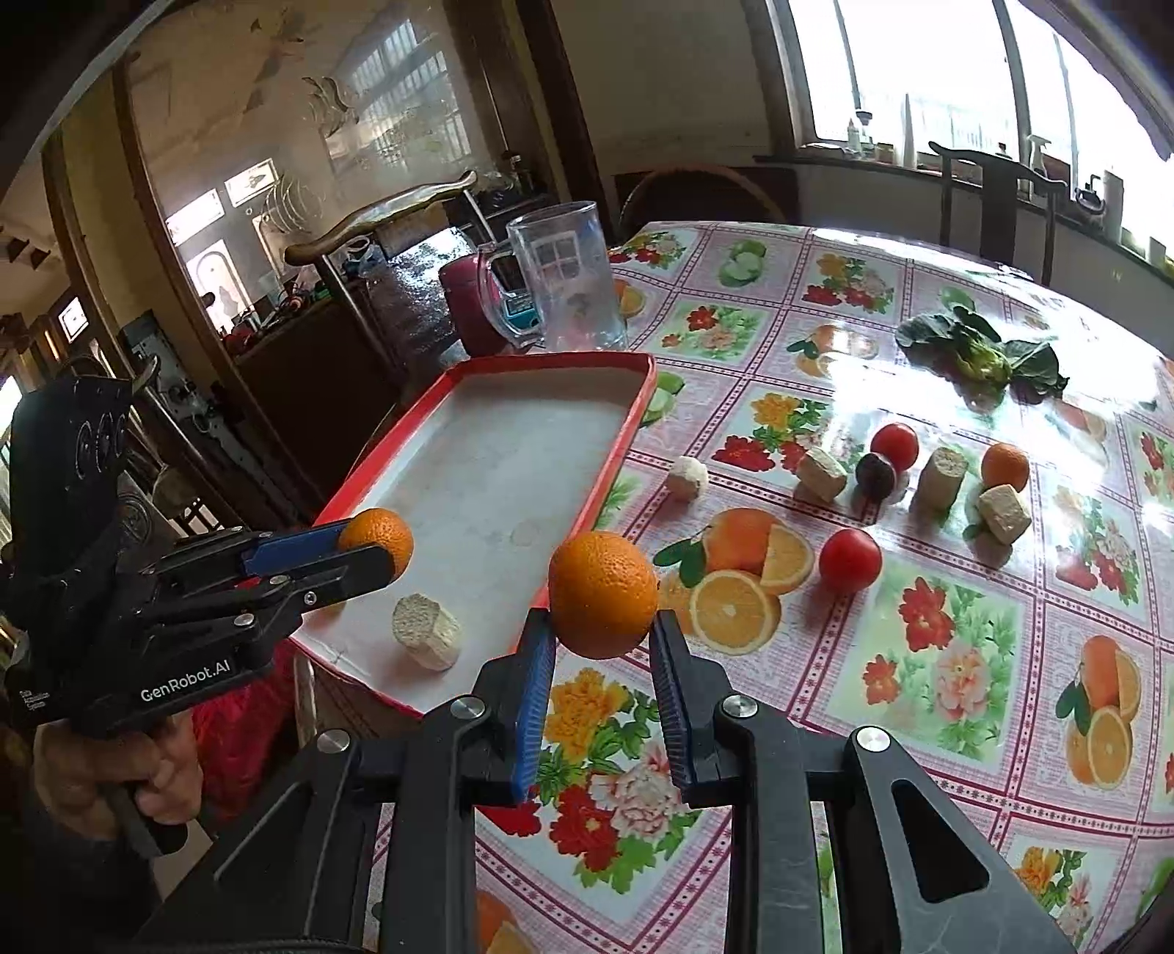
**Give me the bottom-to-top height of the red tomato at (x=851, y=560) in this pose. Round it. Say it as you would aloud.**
three centimetres

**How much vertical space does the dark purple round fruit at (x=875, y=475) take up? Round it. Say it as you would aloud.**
two centimetres

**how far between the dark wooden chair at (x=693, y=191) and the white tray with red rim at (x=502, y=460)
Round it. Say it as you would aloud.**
one hundred sixty-eight centimetres

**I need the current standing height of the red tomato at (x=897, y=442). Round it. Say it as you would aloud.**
three centimetres

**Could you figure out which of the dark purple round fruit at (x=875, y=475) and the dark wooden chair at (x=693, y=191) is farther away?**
the dark wooden chair

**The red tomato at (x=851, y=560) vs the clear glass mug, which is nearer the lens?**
the red tomato

